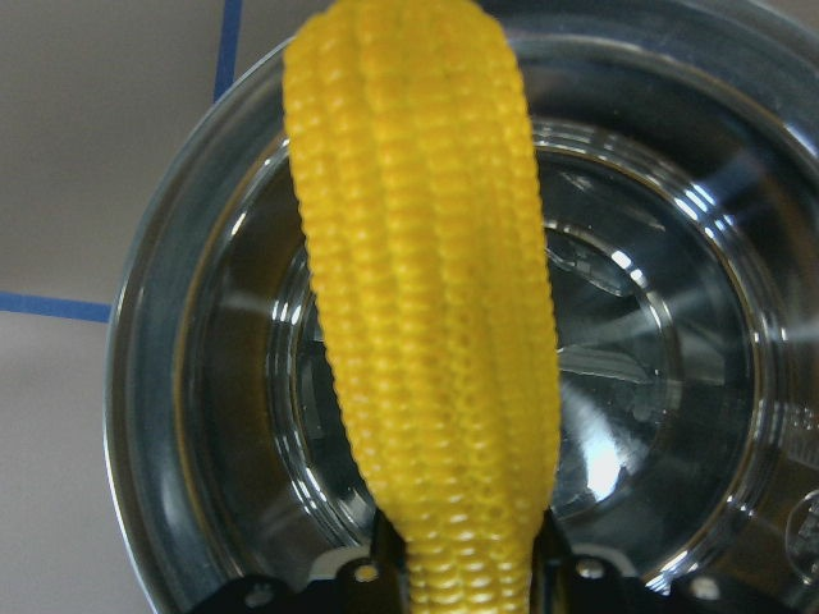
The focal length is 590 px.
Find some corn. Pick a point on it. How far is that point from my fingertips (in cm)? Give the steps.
Where the fingertips would meet: pixel (458, 521), depth ≈ 16.0 cm
Corn: pixel (413, 165), depth ≈ 11.5 cm
Forward = object depth − fingertip depth = 11.5 − 16.0 = -4.5 cm
Right of the fingertips ≈ -1.2 cm
Down from the fingertips ≈ -8.6 cm
Distance = √(forward² + right² + down²) = √((-4.5)² + (-1.2)² + (-8.6)²) = 9.8 cm
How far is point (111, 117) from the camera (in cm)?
32.2
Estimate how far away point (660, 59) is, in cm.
17.0
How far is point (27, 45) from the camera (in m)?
0.330
